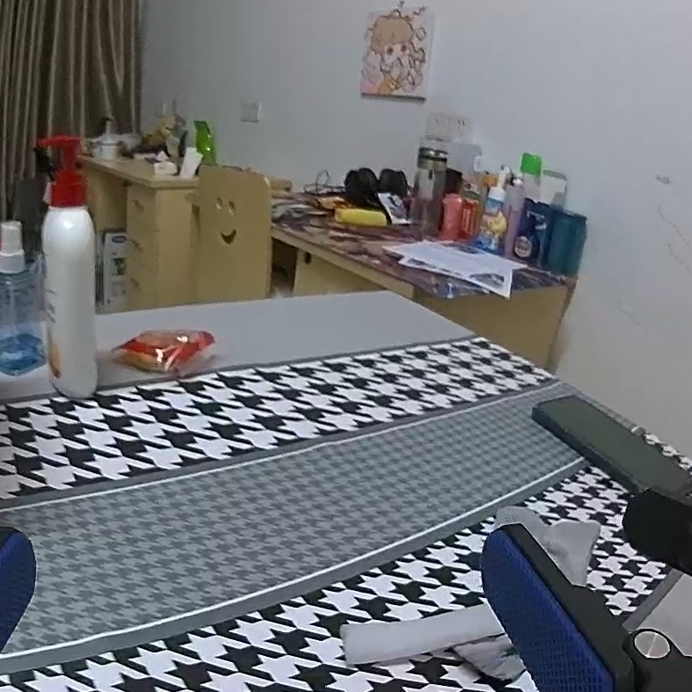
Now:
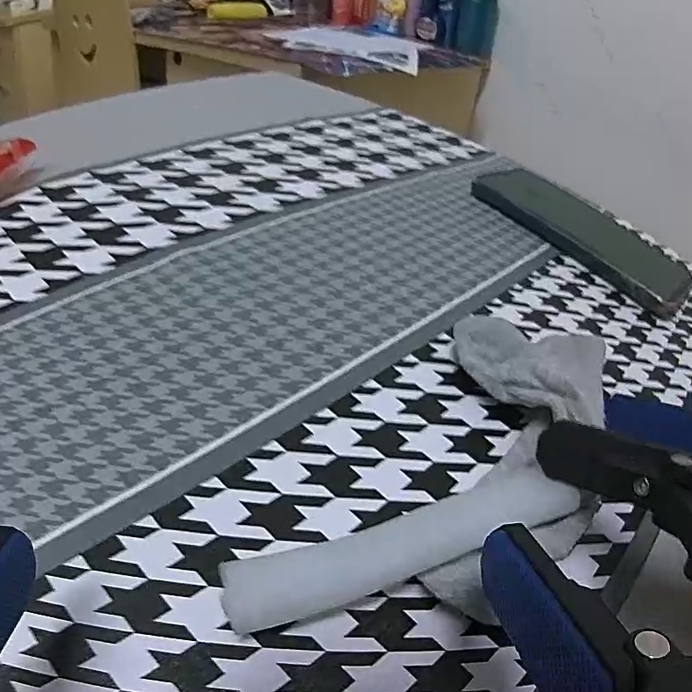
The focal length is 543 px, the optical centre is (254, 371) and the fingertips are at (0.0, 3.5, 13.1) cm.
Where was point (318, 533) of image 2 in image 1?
[397, 618]
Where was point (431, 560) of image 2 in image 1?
[460, 638]
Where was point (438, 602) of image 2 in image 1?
[462, 663]
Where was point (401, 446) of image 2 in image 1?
[452, 580]
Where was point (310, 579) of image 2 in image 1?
[392, 639]
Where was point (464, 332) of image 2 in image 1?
[503, 517]
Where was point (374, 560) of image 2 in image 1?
[427, 632]
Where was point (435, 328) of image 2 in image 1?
[486, 513]
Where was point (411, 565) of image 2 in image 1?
[450, 639]
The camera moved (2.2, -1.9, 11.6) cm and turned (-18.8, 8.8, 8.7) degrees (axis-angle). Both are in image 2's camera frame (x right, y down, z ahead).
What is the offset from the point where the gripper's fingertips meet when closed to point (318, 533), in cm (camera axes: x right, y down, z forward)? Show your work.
In image 1: (397, 618)
Lens distortion: too large to triangulate
Depth ~ 14.6 cm
Right of the camera ~ 1.8 cm
Down from the camera ~ 4.5 cm
Offset = (right, down, depth) - fingertips = (1.8, 4.5, 14.6) - (0.0, 3.5, 13.1) = (1.8, 1.0, 1.5) cm
Between the fingers? maybe
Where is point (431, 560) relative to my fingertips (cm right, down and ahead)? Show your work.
In image 1: (460, 638)
Lens distortion: too large to triangulate
Depth ~ 13.3 cm
Right of the camera ~ 4.7 cm
Down from the camera ~ 5.0 cm
Offset = (right, down, depth) - fingertips = (4.7, 5.0, 13.3) - (0.0, 3.5, 13.1) = (4.7, 1.5, 0.2) cm
Between the fingers? maybe
